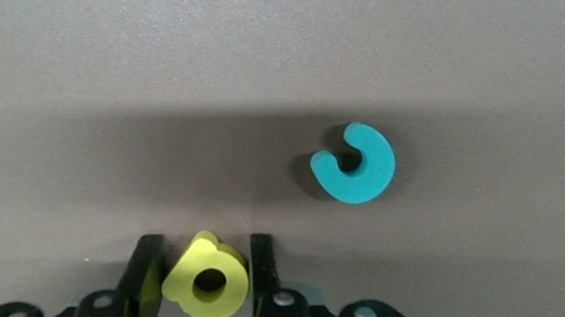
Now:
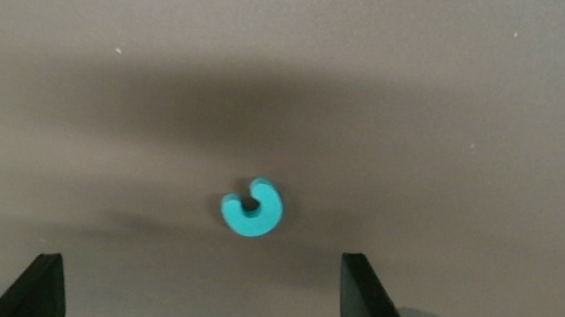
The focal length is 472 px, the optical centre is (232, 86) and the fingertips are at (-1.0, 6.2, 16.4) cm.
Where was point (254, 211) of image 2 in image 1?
[358, 168]
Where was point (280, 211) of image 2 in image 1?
[392, 158]
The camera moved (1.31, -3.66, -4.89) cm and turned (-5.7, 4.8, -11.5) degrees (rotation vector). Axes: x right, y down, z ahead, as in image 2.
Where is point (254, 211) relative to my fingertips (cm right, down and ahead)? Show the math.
Same point in image 1: (358, 168)
Lens distortion: small
Corrected for the turn = (358, 168) rotated by (5.7, -4.8, 11.5) degrees = (302, 138)
Disparity in y = 138 - 211 = -73 px
Pixels from centre = 138 - 86 = 52 px
Depth = (focal length · move down - pixels from centre · move ahead) / disparity = (472 · (-3.66) - 52 · (-4.89)) / (-73) = (-1727.52 - (-254.28)) / (-73) = -1473.24 / (-73) = 20.2 cm
Right of the camera = (x - centre x) · depth / focal length = (254 - 232) · 20.2 / 472 = 0.9 cm
Down from the camera = (y - centre y) · depth / focal length = (211 - 86) · 20.2 / 472 = 5.3 cm
From the fingertips = (right, down, depth) - fingertips = (0.9, 5.3, 20.2) - (-1.0, 6.2, 16.4) = (1.9, -0.9, 3.8) cm
If I closed now, would that point be between the fingertips? no
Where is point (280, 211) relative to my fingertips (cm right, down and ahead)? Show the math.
Same point in image 1: (392, 158)
Lens distortion: small
Corrected for the turn = (392, 158) rotated by (5.7, -4.8, 11.5) degrees = (335, 135)
Disparity in y = 135 - 211 = -76 px
Pixels from centre = 135 - 86 = 49 px
Depth = (focal length · move down - pixels from centre · move ahead) / disparity = (472 · (-3.66) - 49 · (-4.89)) / (-76) = (-1727.52 - (-239.61)) / (-76) = -1487.91 / (-76) = 19.6 cm
Right of the camera = (x - centre x) · depth / focal length = (280 - 232) · 19.6 / 472 = 2.0 cm
Down from the camera = (y - centre y) · depth / focal length = (211 - 86) · 19.6 / 472 = 5.2 cm
From the fingertips = (right, down, depth) - fingertips = (2.0, 5.2, 19.6) - (-1.0, 6.2, 16.4) = (3.0, -1.0, 3.2) cm
If I closed now, would that point be between the fingertips? no
